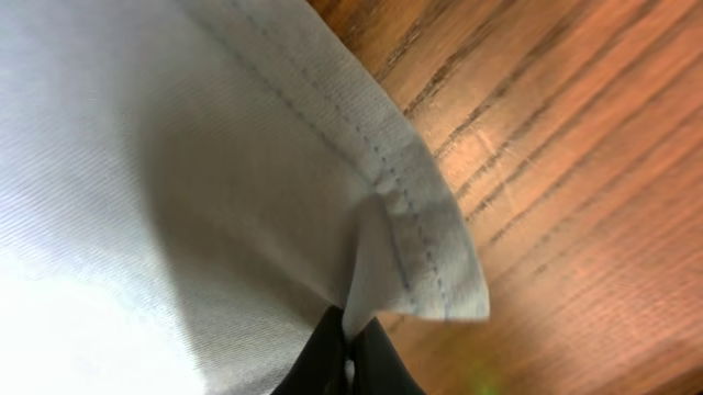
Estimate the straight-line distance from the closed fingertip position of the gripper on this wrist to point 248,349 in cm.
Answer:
3.4

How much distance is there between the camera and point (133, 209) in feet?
0.270

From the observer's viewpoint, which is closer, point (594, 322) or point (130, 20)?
point (130, 20)

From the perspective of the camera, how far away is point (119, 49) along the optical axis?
6.6cm

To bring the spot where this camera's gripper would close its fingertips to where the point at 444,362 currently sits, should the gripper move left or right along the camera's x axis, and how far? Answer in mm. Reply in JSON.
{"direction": "right", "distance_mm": 33}

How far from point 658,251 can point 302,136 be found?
4.30 inches

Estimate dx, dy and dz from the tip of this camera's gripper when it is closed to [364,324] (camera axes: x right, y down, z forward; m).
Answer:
(0.004, -0.006, -0.015)

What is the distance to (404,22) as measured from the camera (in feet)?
0.219

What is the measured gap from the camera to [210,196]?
8.2 centimetres

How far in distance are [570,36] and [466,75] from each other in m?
0.022

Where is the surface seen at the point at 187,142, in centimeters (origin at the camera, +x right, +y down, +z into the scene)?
(-3.5, -1.2, 7.6)

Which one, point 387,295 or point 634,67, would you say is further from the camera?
point 387,295

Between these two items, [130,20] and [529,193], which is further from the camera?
[529,193]

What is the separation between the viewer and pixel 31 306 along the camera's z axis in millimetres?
92

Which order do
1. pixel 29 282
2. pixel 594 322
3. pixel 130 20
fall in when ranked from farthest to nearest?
pixel 594 322, pixel 29 282, pixel 130 20

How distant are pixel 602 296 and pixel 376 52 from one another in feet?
0.345

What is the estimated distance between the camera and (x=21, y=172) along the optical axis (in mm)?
75

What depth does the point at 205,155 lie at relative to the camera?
78 millimetres

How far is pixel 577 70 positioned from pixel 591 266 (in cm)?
6.0

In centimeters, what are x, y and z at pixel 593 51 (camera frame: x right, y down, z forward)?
(5.1, -3.0, 7.3)

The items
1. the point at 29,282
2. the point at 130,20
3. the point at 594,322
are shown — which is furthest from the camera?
the point at 594,322

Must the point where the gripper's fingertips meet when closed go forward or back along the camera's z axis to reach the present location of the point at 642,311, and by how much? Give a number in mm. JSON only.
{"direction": "forward", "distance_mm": 23}

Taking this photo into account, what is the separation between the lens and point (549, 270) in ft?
0.339

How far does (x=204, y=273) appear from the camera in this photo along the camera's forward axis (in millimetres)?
93

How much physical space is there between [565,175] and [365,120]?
53 mm

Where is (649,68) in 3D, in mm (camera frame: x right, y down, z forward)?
(65, -28, 76)
